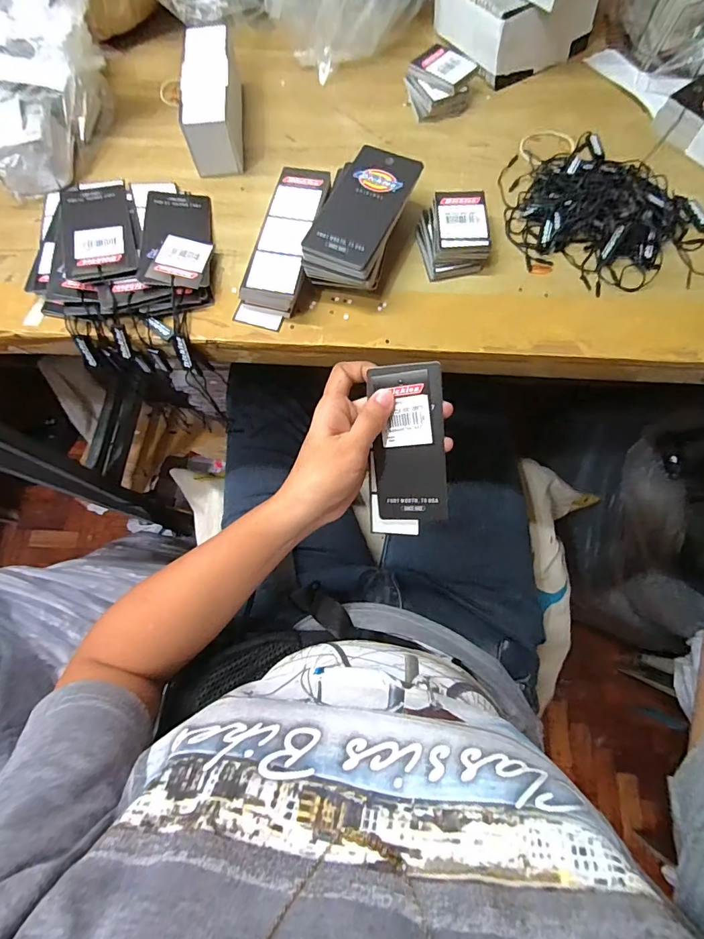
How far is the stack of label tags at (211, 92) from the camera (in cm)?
35.8
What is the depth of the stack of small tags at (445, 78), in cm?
38.4
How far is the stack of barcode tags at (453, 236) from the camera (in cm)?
32.7
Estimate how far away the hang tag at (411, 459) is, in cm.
29.8
